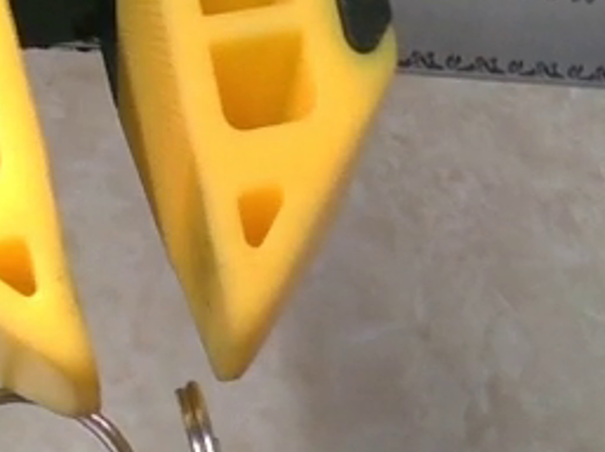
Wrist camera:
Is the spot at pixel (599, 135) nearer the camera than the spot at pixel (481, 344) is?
No

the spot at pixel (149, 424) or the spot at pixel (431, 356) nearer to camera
the spot at pixel (149, 424)

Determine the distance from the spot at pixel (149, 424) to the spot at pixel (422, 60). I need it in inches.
~18.1 inches

